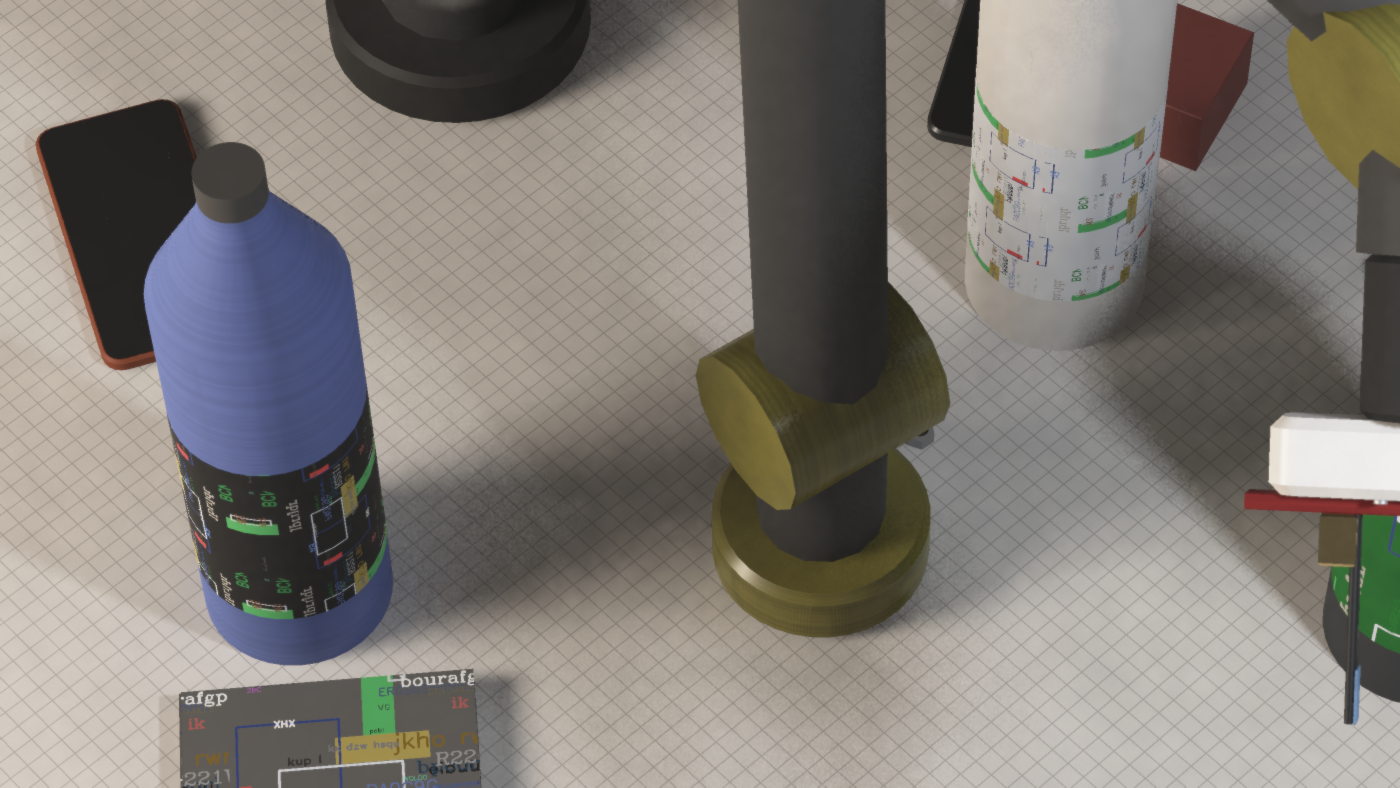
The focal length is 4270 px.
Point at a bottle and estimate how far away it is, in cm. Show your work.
Location: (270, 417)
Edges: (167, 417), (367, 389)
Apparent span = sqrt((367 - 167)^2 + (417 - 389)^2) = 202 px
Physical span ≈ 8.7 cm
Depth = focal length * physical span / apparent span = 4270 * 8.7 / 202 = 183.9 cm
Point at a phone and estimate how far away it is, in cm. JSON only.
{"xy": [119, 212], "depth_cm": 211.1}
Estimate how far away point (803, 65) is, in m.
1.679
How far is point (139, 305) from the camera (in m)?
2.077
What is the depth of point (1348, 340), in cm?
206.4
